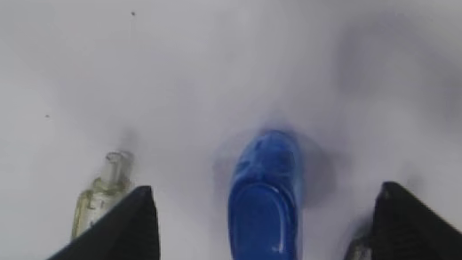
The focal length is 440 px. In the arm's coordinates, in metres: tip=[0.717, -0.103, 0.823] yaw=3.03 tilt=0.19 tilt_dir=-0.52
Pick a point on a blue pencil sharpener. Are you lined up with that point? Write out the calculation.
Blue pencil sharpener: pixel (266, 214)
Spot straight below the gripper: (262, 196)
Gap right in the picture ≈ 0.003 m
Gap up in the picture ≈ -0.001 m
Picture right, in the arm's axes = (cos(yaw), sin(yaw)) = (cos(3.03), sin(3.03)) = (-0.994, 0.111)
Picture up, in the arm's axes = (-sin(yaw), cos(yaw)) = (-0.111, -0.994)
Move = gap right * picture right + gap up * picture up = 0.003 * (-0.994, 0.111) + (-0.001) * (-0.111, -0.994) = (-0.003, 0.001) m
Target = tip + move = (0.717, -0.103) + (-0.003, 0.001) = (0.714, -0.102) m
Distance to move = sqrt((-0.003)^2 + 0.001^2) = 0.003 m
Lined up (within 0.02 m)? 0.003 < 0.02, so yes
